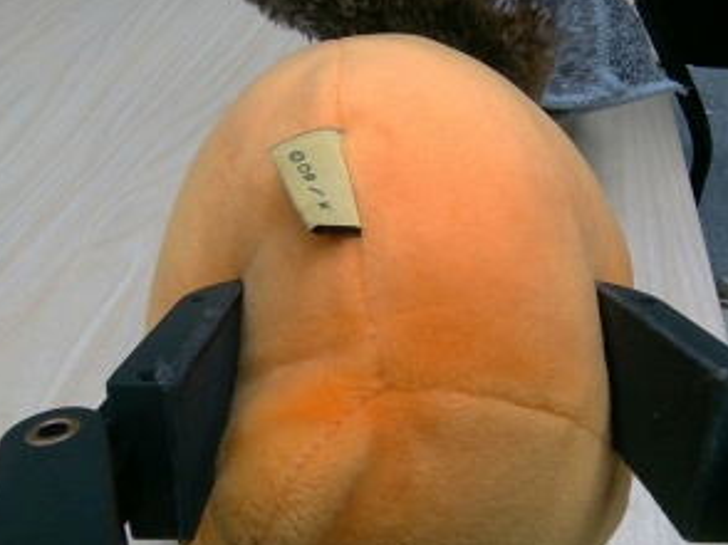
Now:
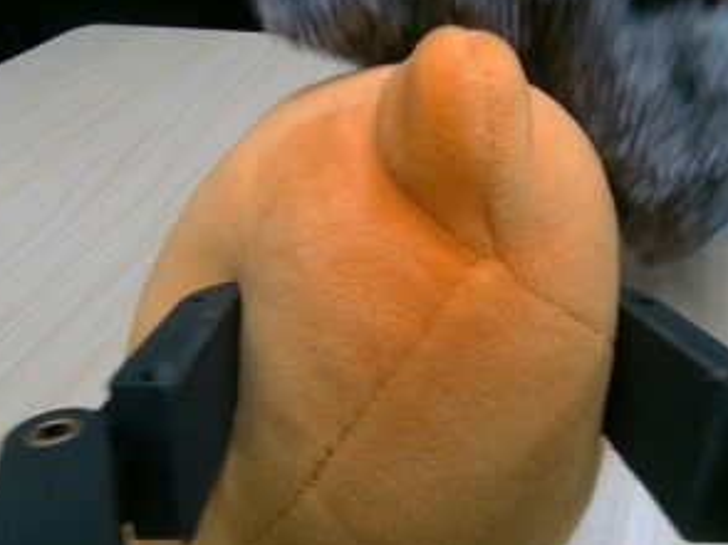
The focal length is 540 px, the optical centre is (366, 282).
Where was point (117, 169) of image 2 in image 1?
[42, 103]
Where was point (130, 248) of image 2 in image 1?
[71, 177]
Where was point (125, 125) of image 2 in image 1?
[41, 59]
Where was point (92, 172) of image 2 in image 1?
[15, 107]
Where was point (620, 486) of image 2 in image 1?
hidden
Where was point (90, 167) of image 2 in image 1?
[11, 102]
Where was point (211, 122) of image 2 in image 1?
[136, 52]
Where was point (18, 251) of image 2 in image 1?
out of view
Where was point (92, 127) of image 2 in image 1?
[5, 63]
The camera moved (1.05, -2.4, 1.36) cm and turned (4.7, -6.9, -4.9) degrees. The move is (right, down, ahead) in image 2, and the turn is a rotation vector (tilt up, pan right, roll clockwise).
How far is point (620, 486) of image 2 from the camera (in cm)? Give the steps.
In image 1: hidden, so can't triangulate
Depth by eye ≈ 16.5 cm
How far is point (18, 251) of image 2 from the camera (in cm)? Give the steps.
In image 1: out of view, so can't triangulate
Depth by eye ≈ 27.9 cm
